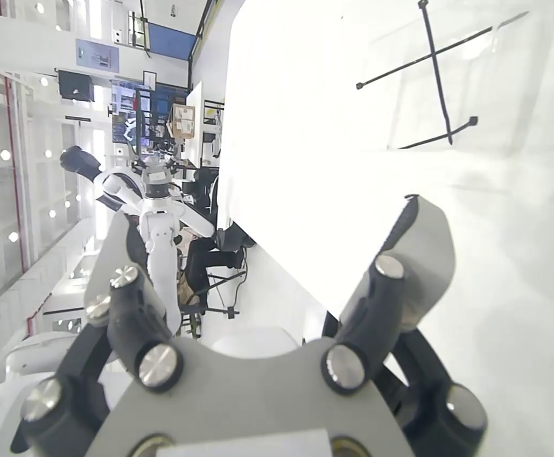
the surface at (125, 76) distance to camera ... 4.17 m
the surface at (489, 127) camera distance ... 0.17 m
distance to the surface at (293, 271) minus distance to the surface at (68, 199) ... -4.88 m
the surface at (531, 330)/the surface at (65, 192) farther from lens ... the surface at (65, 192)
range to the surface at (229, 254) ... 2.42 m
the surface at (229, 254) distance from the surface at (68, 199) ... 5.37 m
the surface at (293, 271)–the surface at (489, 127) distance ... 0.29 m
